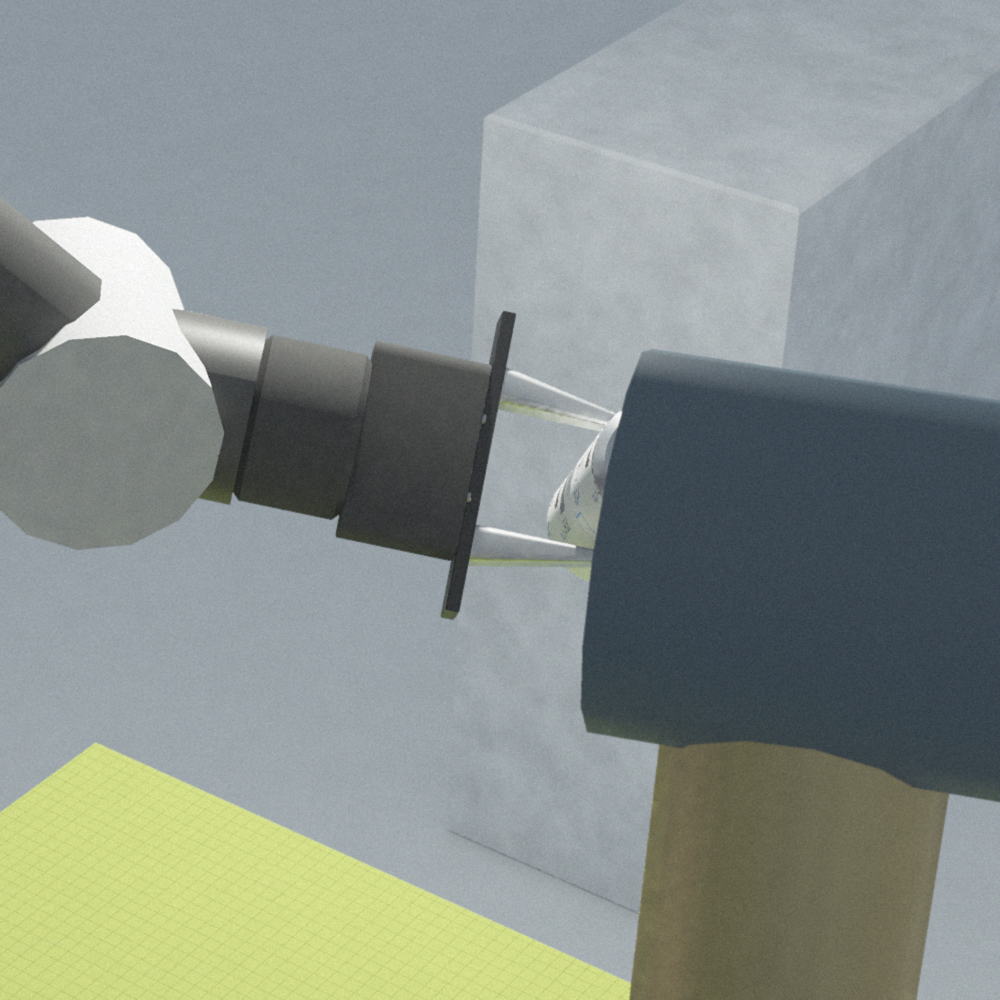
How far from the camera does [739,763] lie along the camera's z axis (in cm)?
65.7

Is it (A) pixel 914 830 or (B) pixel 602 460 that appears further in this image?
(B) pixel 602 460

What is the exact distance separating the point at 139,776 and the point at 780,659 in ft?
3.41

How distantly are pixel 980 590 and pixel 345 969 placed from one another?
36.32 inches

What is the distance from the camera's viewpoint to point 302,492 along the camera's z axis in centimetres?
120.8

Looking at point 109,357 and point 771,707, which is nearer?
point 771,707

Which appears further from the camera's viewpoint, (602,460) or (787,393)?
(602,460)

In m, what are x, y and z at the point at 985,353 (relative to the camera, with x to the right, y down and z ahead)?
(0.489, -0.148, 2.974)

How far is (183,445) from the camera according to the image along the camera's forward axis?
118.9 cm

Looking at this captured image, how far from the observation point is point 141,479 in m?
1.19

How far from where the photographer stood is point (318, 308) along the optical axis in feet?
13.02

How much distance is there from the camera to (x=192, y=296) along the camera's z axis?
13.056 ft

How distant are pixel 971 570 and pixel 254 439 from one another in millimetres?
607

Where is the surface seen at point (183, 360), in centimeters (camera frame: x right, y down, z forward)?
(-12.5, -5.5, 116.9)

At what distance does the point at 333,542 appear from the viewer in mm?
3459

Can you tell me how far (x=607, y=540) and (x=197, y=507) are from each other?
9.518ft

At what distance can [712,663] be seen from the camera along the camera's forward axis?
637 millimetres

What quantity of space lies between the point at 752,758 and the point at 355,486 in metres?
0.58

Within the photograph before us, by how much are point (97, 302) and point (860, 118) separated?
1.54m

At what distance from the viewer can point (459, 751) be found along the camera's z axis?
293.5 centimetres

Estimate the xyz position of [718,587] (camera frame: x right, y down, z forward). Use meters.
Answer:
(0.047, 0.019, 0.631)
